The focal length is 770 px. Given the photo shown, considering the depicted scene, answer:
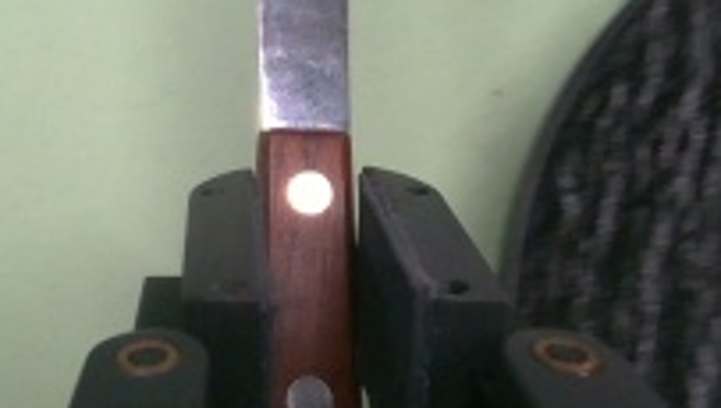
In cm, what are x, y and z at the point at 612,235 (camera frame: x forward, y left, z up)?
(14.2, -4.3, -0.5)

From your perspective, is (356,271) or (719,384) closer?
(356,271)

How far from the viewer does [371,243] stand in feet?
0.30

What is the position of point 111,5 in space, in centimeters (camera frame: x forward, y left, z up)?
(17.1, 5.7, 4.6)

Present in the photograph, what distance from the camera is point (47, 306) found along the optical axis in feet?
0.49

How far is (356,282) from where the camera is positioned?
94mm

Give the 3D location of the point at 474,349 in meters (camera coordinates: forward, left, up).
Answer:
(0.078, -0.011, -0.014)

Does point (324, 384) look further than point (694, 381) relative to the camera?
No

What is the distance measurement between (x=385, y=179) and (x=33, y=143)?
0.312ft

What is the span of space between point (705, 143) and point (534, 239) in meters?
0.04

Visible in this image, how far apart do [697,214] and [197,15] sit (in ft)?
0.35

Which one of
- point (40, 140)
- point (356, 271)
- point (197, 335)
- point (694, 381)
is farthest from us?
point (40, 140)

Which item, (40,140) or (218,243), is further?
(40,140)

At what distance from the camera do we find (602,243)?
142 millimetres

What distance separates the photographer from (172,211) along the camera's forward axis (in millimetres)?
157

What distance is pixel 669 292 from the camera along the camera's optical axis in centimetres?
14.3

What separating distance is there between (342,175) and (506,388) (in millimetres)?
34

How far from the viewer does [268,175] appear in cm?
9.4

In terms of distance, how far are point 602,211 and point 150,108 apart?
0.302 feet

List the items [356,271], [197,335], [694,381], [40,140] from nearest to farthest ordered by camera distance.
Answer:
[197,335], [356,271], [694,381], [40,140]

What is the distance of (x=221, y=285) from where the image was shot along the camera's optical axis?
7.6 cm

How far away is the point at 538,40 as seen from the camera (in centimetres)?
17.3

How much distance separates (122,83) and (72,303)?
0.163 ft
